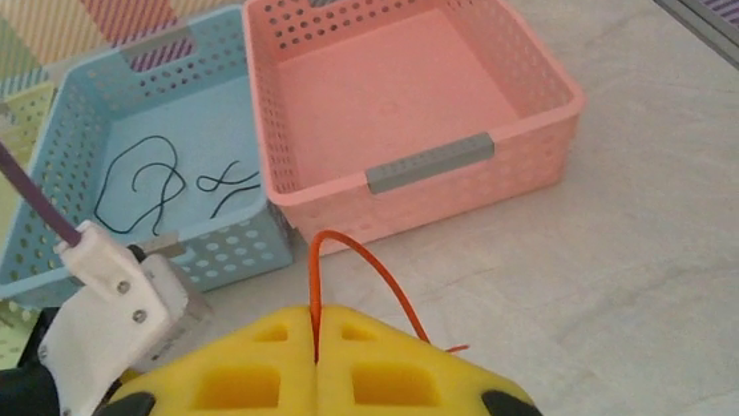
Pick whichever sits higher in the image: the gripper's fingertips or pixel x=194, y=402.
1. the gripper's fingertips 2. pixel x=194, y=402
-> 1. the gripper's fingertips
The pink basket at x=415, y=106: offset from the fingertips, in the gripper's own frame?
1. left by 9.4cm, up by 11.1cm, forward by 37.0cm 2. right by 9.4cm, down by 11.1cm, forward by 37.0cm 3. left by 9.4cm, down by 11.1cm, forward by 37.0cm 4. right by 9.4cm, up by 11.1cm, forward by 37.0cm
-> 2. right by 9.4cm, down by 11.1cm, forward by 37.0cm
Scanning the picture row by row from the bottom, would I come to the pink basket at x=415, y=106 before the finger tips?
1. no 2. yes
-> 1. no
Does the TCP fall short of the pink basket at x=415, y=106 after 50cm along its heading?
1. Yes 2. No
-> 2. No
